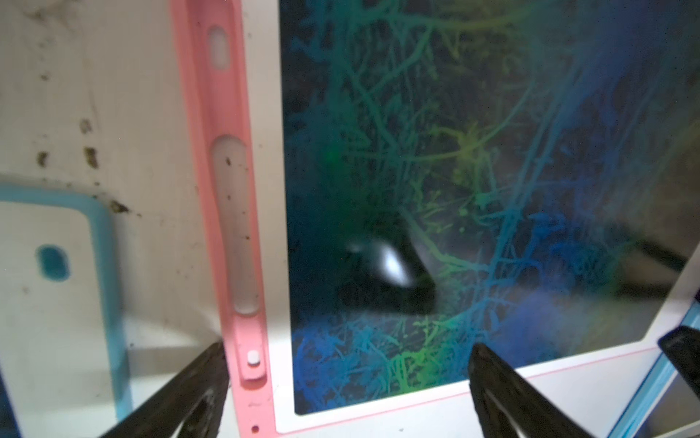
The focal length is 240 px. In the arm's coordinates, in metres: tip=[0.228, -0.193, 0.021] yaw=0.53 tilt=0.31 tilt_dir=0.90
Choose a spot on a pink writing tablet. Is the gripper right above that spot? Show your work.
Pink writing tablet: at (454, 152)
Where the gripper would land: (341, 332)
Error right in the image ≈ 0.041 m
Error up in the image ≈ 0.071 m
Image right, in the arm's axes = (cos(yaw), sin(yaw)) = (cos(0.53), sin(0.53)) = (0.863, 0.506)
Image up, in the arm's axes = (-sin(yaw), cos(yaw)) = (-0.506, 0.863)
Move = error right · image right + error up · image up = 0.041 · (0.863, 0.506) + 0.071 · (-0.506, 0.863) = (-0.001, 0.082) m
Goal = tip + move = (0.228, -0.193) + (-0.001, 0.082) = (0.227, -0.111) m
Length of the move = √((-0.001)² + 0.082²) = 0.082 m
Lined up (within 0.02 m)? 0.082 ≥ 0.02, so no
